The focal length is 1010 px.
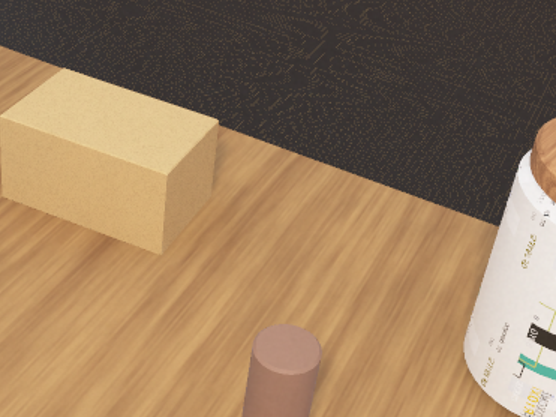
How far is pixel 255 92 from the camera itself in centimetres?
249.6

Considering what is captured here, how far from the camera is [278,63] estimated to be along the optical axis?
8.611 ft

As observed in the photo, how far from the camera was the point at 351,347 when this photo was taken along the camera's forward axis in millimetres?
534

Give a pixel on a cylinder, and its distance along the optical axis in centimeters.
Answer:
[278, 401], 42.8 centimeters

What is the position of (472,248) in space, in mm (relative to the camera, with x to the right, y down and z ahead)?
(119, 24, 614)

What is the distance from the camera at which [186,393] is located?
495 millimetres

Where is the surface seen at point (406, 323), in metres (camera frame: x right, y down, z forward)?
(0.070, 0.063, 0.553)

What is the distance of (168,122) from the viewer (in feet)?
1.899

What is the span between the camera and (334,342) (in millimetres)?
535

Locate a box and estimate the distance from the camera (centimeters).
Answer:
[108,159], 55.0 centimeters

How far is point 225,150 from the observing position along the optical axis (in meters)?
0.665

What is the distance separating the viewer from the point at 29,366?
497 mm
